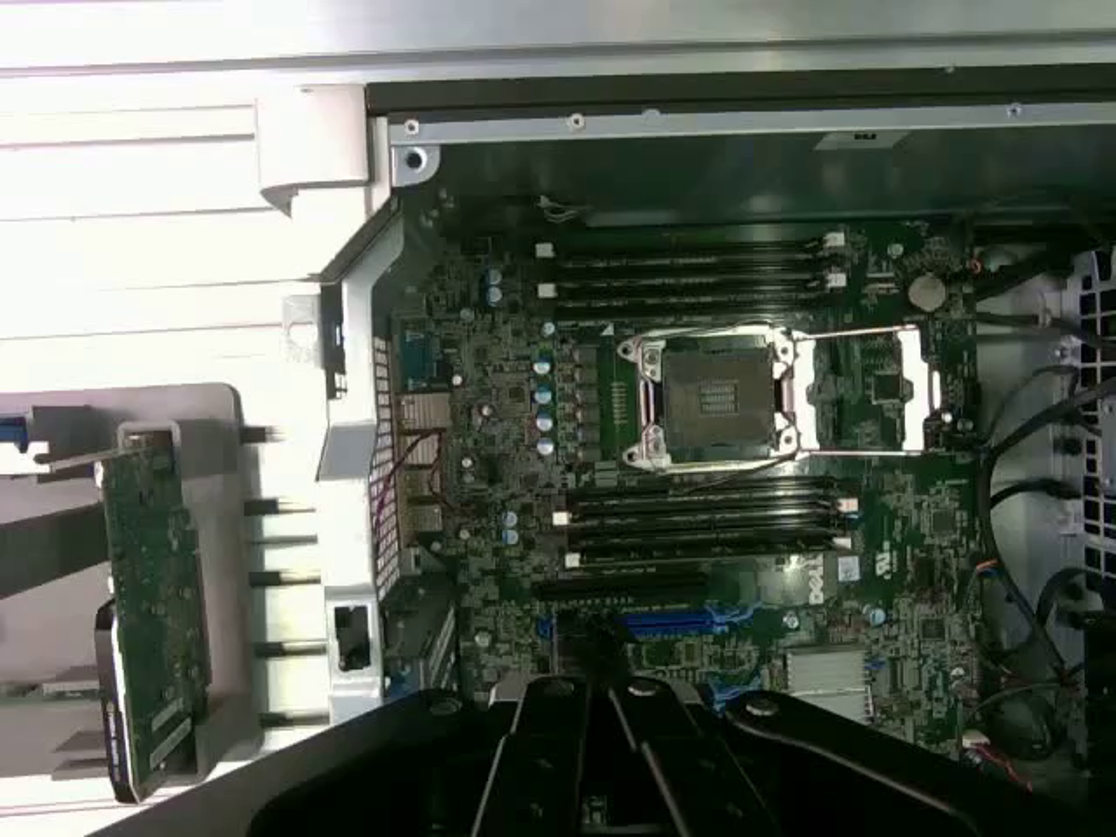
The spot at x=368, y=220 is 0.162 m above the tabletop.
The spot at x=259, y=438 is 0.000 m above the tabletop.
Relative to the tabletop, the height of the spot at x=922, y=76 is 0.162 m.
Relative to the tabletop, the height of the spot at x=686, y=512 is 0.016 m.
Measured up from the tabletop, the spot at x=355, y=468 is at 0.163 m.
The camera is 0.374 m above the tabletop.
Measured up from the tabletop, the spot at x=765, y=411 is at 0.016 m.
